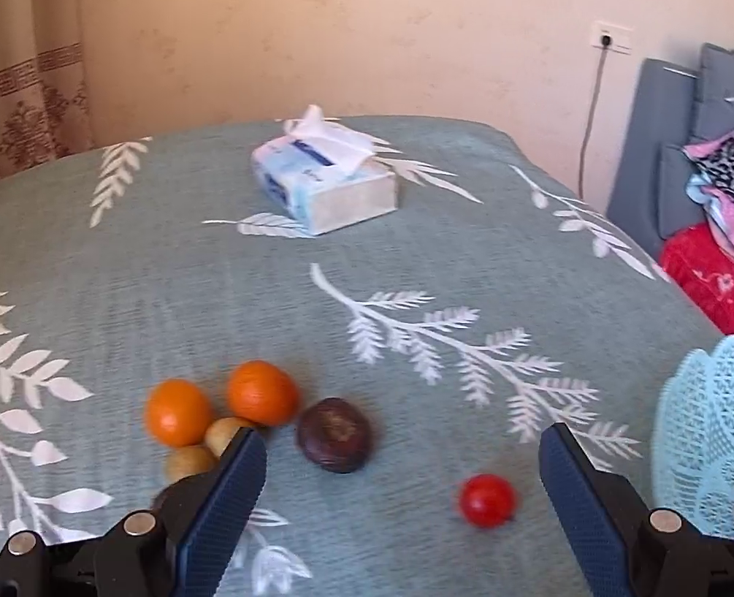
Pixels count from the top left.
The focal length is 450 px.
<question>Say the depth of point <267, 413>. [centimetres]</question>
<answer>Its depth is about 22.5cm.</answer>
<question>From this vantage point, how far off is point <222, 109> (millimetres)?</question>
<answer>Roughly 1042mm from the viewpoint.</answer>
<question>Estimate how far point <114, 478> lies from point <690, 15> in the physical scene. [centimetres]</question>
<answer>Somewhere around 195.6cm.</answer>
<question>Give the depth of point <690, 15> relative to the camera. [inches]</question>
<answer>That's 42.8in.</answer>
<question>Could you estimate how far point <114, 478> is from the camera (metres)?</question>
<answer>Around 0.206m.</answer>
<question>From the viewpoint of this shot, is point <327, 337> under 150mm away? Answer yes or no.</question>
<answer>No</answer>
